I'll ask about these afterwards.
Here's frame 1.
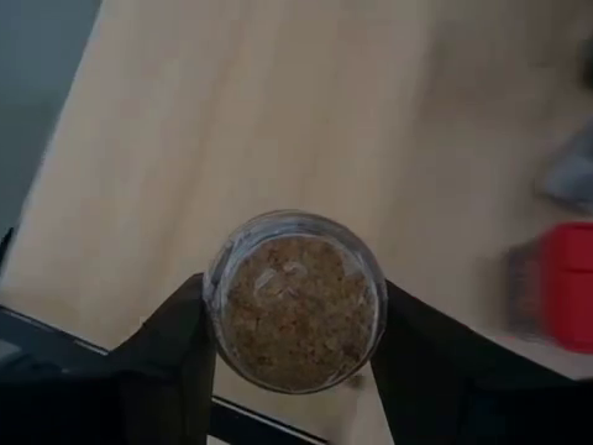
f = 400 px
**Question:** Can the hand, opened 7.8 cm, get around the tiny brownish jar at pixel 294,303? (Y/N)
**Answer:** Y

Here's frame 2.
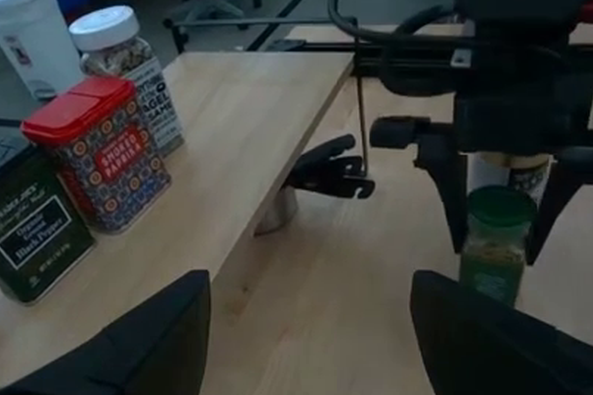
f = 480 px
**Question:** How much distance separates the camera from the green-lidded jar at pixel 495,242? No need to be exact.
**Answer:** 33 cm

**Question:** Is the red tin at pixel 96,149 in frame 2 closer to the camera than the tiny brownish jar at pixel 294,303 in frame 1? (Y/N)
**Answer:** N

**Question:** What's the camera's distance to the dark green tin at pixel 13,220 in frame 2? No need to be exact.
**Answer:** 27 cm

